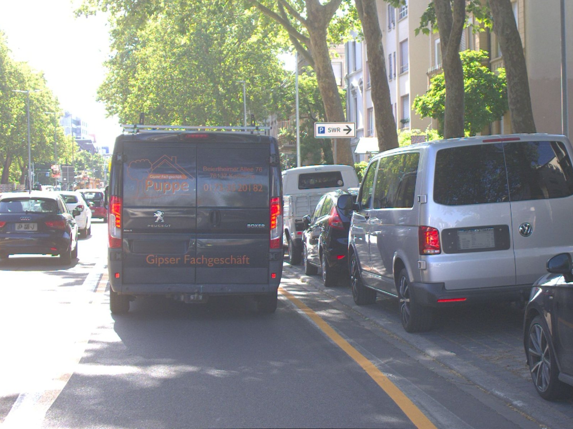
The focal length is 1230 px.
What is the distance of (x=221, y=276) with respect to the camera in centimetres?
1373

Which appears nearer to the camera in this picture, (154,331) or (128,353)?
(128,353)

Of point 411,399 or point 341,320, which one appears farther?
point 341,320

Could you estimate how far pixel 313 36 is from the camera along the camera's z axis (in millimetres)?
37282

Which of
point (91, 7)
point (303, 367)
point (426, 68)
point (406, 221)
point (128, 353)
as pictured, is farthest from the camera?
point (426, 68)

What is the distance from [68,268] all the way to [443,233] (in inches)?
478

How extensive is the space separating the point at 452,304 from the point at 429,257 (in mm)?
515

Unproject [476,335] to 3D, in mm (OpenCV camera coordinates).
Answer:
(1875, 1184, 12104)

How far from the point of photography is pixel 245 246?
13.8m

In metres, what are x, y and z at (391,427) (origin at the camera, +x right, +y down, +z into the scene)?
(0.68, 1.37, 7.90)

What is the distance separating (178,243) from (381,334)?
2.50 meters

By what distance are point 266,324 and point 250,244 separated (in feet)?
3.17

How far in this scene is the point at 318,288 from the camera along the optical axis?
1862 cm

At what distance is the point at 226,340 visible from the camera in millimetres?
12363

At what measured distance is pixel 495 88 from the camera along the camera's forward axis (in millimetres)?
45767

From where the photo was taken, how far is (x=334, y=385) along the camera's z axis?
32.0 ft

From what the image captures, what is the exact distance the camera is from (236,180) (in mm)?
13742

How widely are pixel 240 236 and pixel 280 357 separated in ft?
9.54

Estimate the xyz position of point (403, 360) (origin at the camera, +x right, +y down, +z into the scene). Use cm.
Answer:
(106, 131, 1110)

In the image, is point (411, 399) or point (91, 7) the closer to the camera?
point (411, 399)

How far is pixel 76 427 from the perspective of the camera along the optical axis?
794 centimetres

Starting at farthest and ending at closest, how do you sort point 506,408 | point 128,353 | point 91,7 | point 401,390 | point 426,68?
1. point 426,68
2. point 91,7
3. point 128,353
4. point 401,390
5. point 506,408

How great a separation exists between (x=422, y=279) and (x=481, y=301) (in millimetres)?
861
